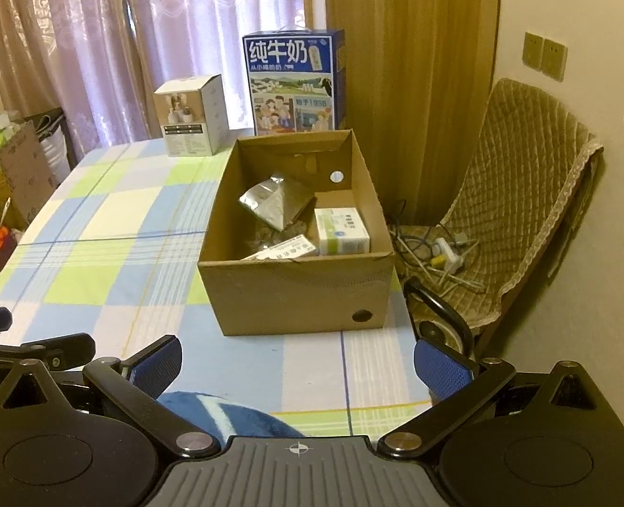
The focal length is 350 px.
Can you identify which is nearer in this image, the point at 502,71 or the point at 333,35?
the point at 333,35

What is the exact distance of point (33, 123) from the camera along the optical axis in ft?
4.357

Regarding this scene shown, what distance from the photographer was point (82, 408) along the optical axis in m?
0.070

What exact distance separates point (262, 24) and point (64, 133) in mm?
1185

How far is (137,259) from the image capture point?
0.572 metres

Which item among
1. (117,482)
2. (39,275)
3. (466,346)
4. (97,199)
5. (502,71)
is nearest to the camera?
(117,482)

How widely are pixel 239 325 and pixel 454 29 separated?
92.5 cm

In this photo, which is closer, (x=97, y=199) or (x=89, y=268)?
(x=89, y=268)

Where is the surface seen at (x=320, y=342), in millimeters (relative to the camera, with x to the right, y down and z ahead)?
(11, 111, 440)

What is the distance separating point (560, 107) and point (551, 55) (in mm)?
153

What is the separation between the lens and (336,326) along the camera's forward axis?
0.439 meters

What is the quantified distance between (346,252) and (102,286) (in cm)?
40.4

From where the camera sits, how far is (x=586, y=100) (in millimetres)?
529

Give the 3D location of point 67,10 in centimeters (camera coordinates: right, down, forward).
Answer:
(-120.7, -122.6, 115.1)

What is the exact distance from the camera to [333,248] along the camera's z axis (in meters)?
0.500

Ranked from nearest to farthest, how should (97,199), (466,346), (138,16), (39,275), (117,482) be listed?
(117,482) < (466,346) < (39,275) < (97,199) < (138,16)

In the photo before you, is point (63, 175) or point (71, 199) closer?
point (71, 199)

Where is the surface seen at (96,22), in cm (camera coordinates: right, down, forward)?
(-103.7, -113.7, 122.8)

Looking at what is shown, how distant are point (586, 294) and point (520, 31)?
26.50 inches

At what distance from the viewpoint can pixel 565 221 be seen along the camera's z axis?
64.3 centimetres

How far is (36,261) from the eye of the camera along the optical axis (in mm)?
577

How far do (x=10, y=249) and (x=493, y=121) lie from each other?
1674mm

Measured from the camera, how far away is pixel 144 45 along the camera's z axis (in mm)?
1361
